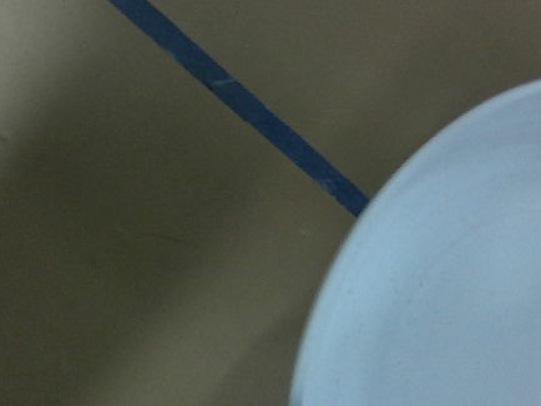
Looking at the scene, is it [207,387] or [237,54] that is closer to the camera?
[237,54]

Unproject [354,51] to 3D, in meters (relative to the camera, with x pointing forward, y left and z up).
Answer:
(0.243, -0.034, 0.062)

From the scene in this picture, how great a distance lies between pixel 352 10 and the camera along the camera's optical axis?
0.789 ft

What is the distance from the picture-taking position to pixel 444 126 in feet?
0.83

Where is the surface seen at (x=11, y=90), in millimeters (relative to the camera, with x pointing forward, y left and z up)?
(224, 101, 44)

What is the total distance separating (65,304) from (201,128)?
94 millimetres

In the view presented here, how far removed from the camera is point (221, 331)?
0.25m

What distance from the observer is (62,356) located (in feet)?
0.80

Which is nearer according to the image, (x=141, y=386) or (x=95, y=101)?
(x=95, y=101)

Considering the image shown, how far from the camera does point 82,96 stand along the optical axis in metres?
0.23

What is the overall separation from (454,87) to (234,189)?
10.2 cm

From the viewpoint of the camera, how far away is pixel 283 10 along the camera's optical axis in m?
0.24

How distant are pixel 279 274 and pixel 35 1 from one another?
0.15m

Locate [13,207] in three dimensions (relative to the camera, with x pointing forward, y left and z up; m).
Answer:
(0.231, 0.105, -0.002)

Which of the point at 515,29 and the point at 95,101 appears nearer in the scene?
the point at 95,101

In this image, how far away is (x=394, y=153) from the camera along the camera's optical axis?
25.2 centimetres

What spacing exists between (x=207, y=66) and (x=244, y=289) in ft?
0.31

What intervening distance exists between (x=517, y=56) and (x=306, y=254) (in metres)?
0.12

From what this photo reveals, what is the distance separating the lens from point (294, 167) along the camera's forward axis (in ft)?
0.81

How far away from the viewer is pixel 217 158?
9.48 inches

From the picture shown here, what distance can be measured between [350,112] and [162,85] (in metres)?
0.08
